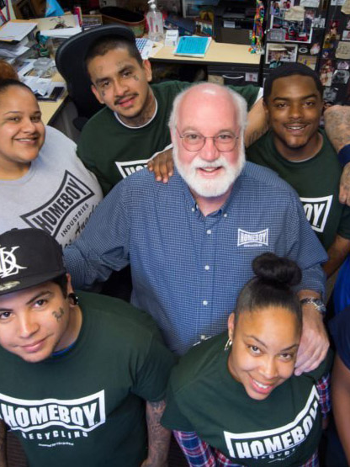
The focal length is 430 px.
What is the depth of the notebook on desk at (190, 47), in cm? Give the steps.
Opposite edges: (176, 45), (208, 47)
Real span ≈ 28.6 cm
Span in the image = √((208 − 176)² + (47 − 45)²) = 32 px
Depth = focal length × real span / span in the image = 430 × 28.6 / 32 = 384.3 cm
